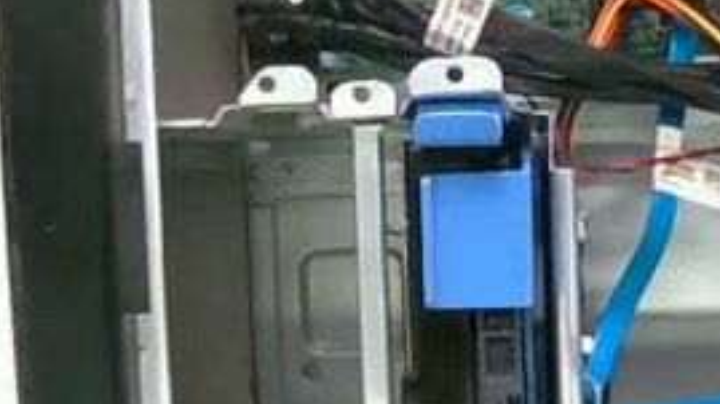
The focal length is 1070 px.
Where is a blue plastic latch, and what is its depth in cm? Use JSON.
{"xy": [477, 215], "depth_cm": 20.4}
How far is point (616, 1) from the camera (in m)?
0.308
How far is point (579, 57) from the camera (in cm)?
27.3
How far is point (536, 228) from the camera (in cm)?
21.0
